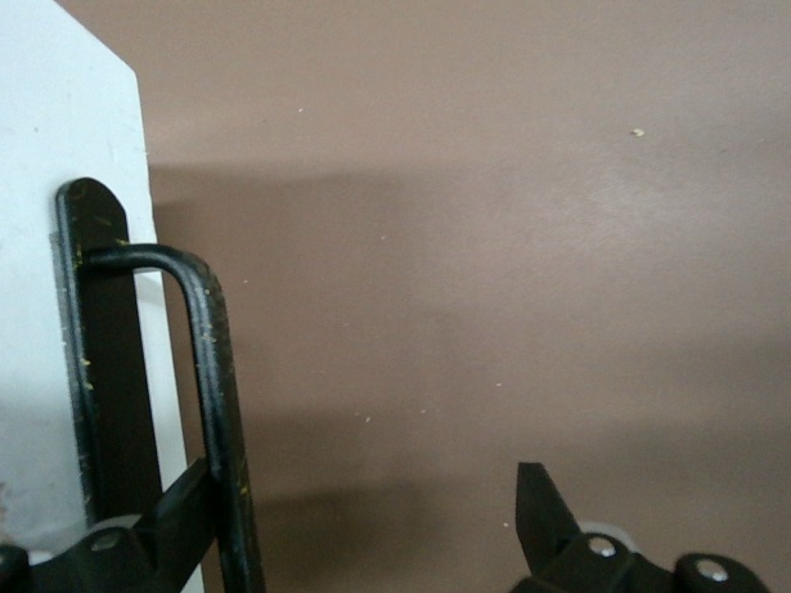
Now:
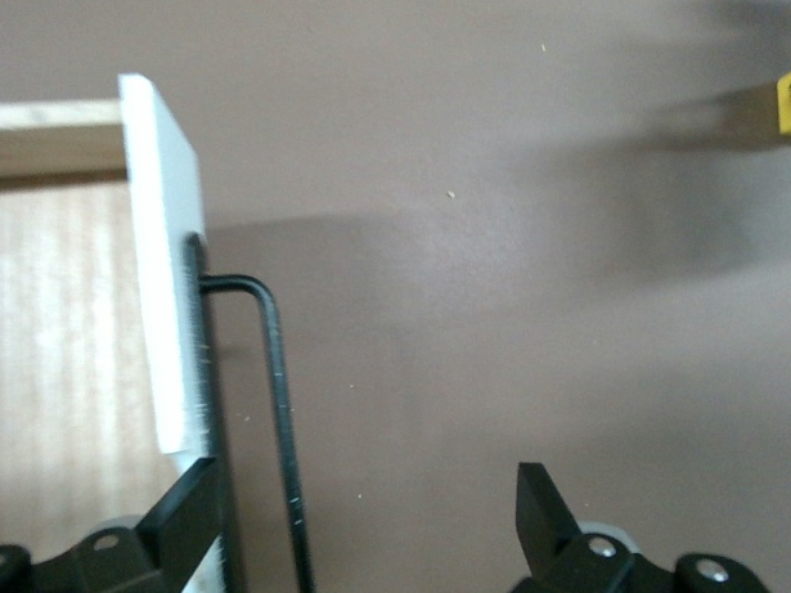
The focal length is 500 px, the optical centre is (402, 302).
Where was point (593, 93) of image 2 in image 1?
out of view
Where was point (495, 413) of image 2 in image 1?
[695, 432]
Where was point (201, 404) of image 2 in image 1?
moved
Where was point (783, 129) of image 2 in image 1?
out of view
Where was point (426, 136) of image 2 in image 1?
[609, 53]
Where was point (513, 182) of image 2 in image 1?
[733, 112]
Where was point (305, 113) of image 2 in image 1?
[446, 29]
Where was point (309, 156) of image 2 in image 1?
[451, 85]
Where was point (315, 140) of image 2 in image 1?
[459, 64]
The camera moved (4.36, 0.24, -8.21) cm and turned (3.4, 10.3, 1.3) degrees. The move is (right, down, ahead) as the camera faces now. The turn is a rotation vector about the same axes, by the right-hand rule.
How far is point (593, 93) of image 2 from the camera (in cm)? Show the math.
Same point in image 1: out of view, so can't triangulate
Estimated depth ≈ 41.5 cm
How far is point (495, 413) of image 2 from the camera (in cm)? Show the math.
Same point in image 1: (695, 432)
Lens distortion: small
With the camera's turn undone = (695, 432) rotated by (-3.4, -10.3, -1.3) degrees = (591, 447)
Disparity in x = 591 - 495 = 96 px
Pixels from centre = 591 - 402 = 189 px
Depth = (focal length × move right - pixels from centre × move ahead) / disparity = (500 × 4.36 - 189 × (-8.21)) / 96 = (2180 - (-1551.69)) / 96 = 3731.69 / 96 = 38.9 cm
